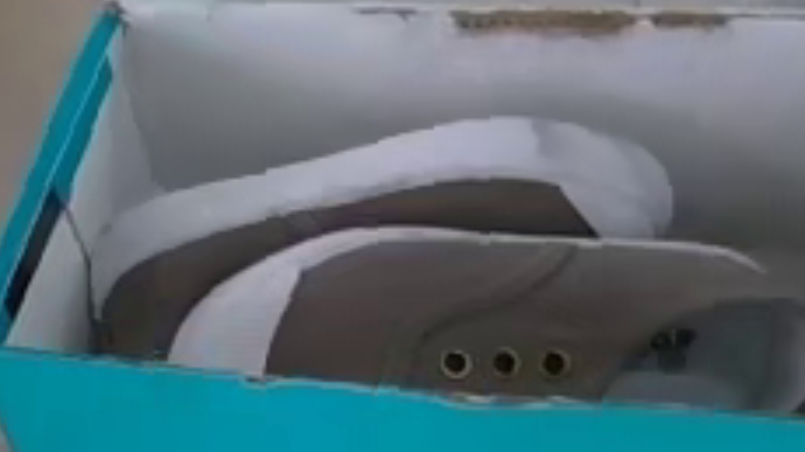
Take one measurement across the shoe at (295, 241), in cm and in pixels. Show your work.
Physical size ≈ 14.6 cm
Opposite edges: (96, 290), (651, 156)
Size in the image = √((651 − 96)² + (290 − 156)²) = 571 px
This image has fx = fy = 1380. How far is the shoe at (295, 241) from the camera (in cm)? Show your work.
Distance = focal length × physical size ÷ size in the image = 1380 × 14.6 ÷ 571 = 35.3 cm
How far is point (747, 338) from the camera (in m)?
0.322
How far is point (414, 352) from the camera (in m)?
0.340
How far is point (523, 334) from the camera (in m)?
0.334
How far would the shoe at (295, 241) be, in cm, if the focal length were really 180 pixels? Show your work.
Distance = focal length × physical size ÷ size in the image = 180 × 14.6 ÷ 571 = 4.6 cm
